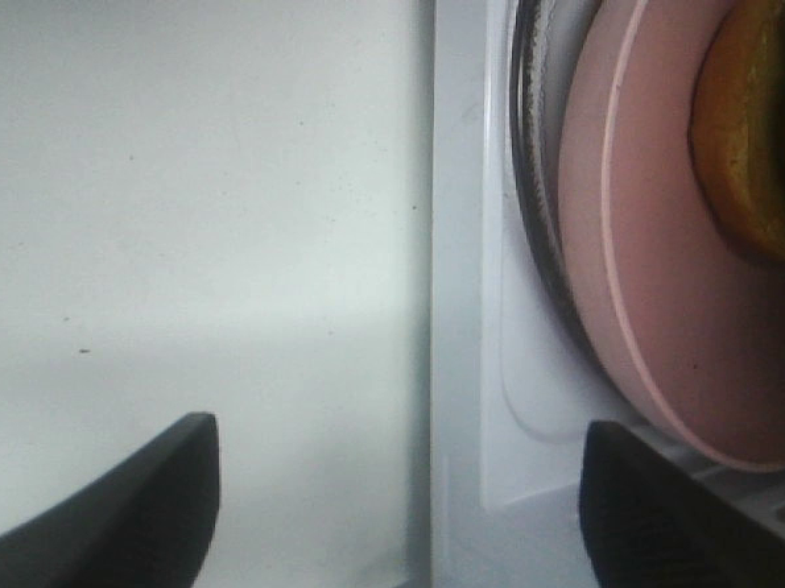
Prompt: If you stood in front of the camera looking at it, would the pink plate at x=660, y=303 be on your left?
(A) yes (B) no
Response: (A) yes

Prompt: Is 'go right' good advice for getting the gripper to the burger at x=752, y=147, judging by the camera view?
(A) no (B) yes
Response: (B) yes

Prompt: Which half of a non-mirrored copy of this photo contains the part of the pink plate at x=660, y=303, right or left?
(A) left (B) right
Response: (B) right

